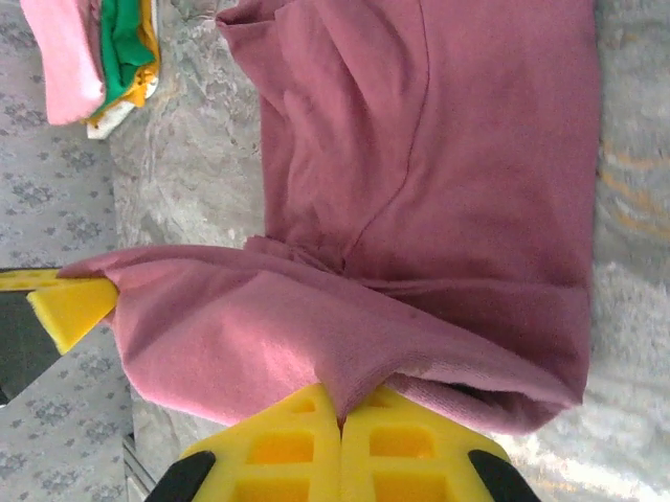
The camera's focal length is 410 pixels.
Which is the more distant of point (x=28, y=19) and point (x=623, y=340)?
Point (x=28, y=19), it's more distant.
Point (x=566, y=232) is how far from the camera? (Unit: cm)
16.4 centimetres, roughly.
Along the viewing direction, how far away is point (x=393, y=280)? (Unit: cm)
The camera is 22.8 centimetres from point (x=393, y=280).
Am I right that point (x=91, y=24) is closer to the camera than point (x=153, y=303), or not? Yes or no?
No.
point (x=173, y=233) further than 100 centimetres from cam
Yes or no?
No.
Please estimate how far point (x=28, y=19) lies from point (x=393, y=280). (Unit: cm)
approx 62.7 centimetres
